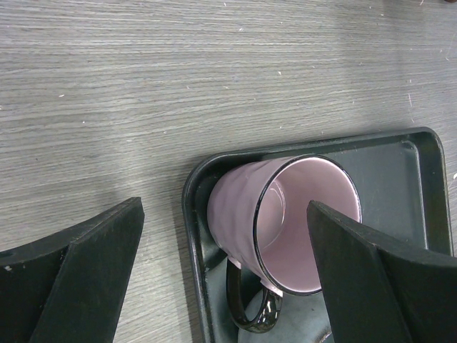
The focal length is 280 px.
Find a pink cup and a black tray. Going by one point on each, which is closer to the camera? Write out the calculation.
Pink cup: at (241, 201), depth: about 17.5 cm
Black tray: at (395, 168), depth: about 34.5 cm
Depths: 17.5 < 34.5
Answer: pink cup
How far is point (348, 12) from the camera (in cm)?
31.2
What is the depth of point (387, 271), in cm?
7.5
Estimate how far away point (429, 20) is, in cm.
37.8
